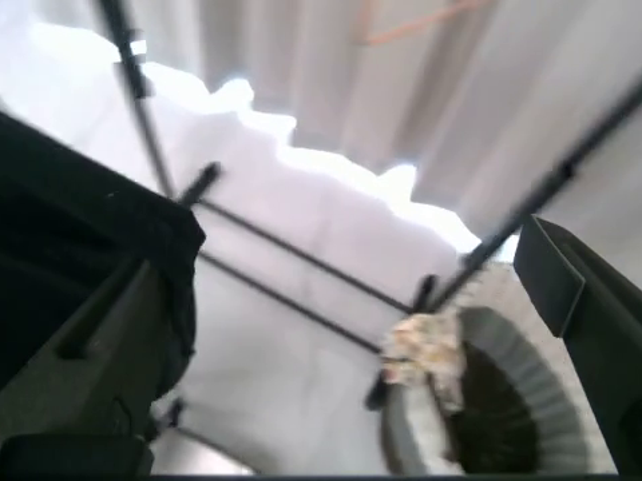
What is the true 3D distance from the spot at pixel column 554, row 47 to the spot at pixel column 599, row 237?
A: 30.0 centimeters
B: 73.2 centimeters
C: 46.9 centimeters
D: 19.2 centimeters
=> C
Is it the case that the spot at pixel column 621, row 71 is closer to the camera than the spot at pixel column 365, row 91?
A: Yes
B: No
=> A
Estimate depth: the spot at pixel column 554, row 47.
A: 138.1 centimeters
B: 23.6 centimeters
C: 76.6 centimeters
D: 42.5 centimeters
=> C
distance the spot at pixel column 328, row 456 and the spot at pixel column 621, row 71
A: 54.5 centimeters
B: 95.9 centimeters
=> B
